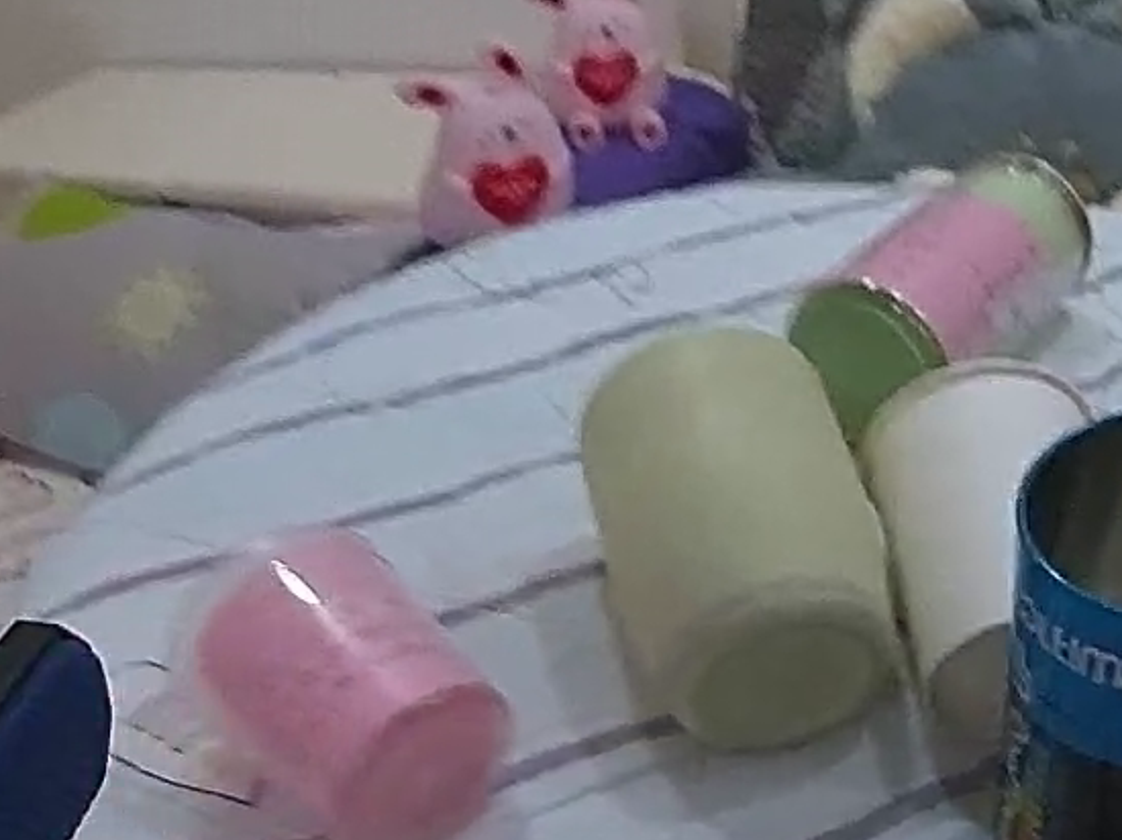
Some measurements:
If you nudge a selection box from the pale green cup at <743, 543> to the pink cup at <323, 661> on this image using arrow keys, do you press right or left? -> left
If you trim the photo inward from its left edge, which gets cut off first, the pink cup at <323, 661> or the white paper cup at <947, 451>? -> the pink cup
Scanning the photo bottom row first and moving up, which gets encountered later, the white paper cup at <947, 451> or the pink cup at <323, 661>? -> the white paper cup
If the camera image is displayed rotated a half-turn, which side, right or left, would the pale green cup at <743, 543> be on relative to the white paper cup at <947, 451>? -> right
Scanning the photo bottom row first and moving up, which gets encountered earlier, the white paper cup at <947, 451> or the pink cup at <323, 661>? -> the pink cup
